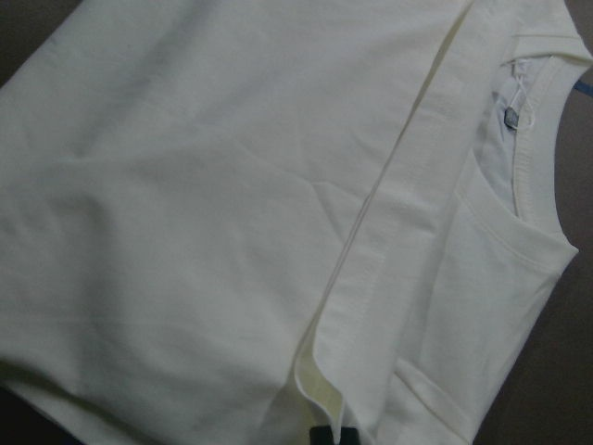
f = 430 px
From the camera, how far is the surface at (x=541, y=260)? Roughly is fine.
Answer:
25 cm.
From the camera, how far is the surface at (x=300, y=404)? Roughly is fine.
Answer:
19 cm.
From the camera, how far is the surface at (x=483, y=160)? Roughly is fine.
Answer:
27 cm.
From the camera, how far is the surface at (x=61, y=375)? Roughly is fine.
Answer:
19 cm.
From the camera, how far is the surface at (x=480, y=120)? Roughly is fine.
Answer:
29 cm.
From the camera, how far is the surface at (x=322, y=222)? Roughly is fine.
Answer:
24 cm.
